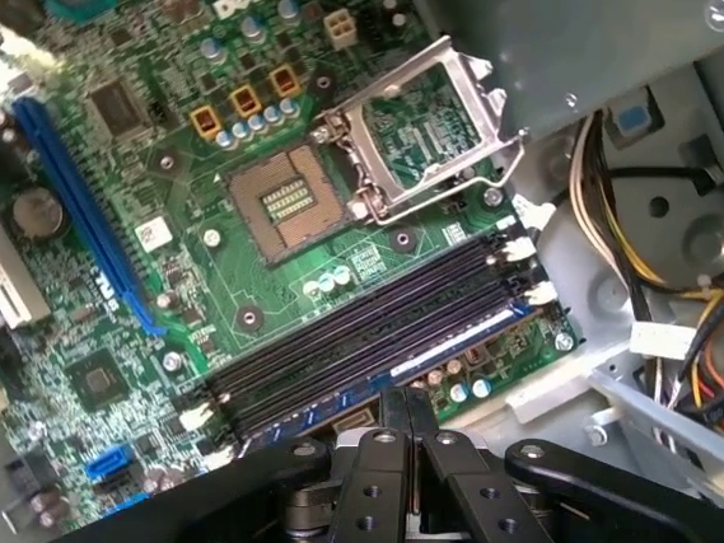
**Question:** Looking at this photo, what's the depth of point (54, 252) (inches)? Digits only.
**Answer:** 8.5

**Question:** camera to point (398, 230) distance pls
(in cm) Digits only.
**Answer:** 21.8

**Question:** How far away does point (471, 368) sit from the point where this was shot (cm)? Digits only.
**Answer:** 21.6

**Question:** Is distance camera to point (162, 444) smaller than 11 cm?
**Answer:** nope

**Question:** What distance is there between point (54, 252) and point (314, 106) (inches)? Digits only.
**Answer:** 5.0

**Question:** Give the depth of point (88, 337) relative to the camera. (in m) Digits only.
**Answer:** 0.218

